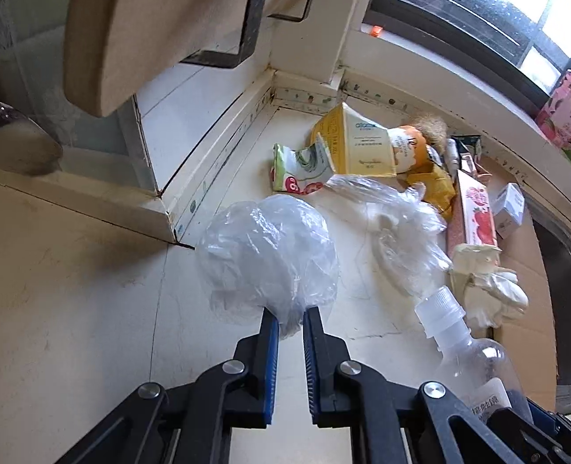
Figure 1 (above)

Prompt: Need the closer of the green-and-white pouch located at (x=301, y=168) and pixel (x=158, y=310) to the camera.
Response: pixel (x=158, y=310)

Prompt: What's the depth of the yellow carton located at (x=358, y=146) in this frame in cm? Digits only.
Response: 27.0

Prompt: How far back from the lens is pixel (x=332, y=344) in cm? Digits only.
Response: 8.9

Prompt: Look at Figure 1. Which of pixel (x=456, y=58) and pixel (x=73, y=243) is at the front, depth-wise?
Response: pixel (x=73, y=243)

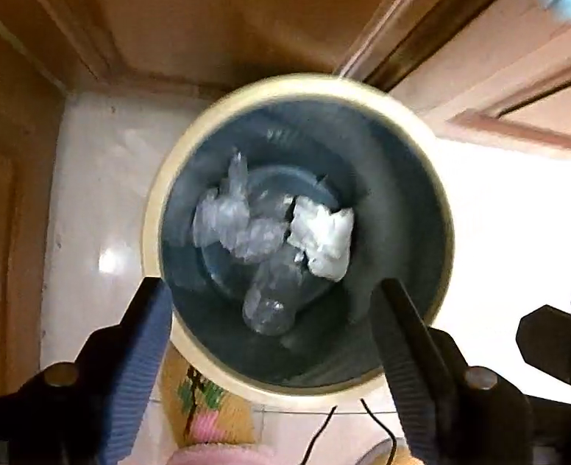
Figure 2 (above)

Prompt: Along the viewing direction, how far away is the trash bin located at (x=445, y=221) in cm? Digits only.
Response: 33.9

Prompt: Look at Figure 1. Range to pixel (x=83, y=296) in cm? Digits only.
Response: 17.2

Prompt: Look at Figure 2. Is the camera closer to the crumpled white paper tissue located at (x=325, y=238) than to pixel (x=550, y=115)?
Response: nope

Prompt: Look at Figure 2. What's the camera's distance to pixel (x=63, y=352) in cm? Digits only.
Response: 50.4

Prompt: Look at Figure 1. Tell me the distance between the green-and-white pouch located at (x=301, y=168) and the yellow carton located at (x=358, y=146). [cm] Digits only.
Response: 6.6

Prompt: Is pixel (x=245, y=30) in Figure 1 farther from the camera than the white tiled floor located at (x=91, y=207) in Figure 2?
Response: nope

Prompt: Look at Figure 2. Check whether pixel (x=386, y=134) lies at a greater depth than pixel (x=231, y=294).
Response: nope

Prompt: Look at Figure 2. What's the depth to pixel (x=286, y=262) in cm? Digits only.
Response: 49.4

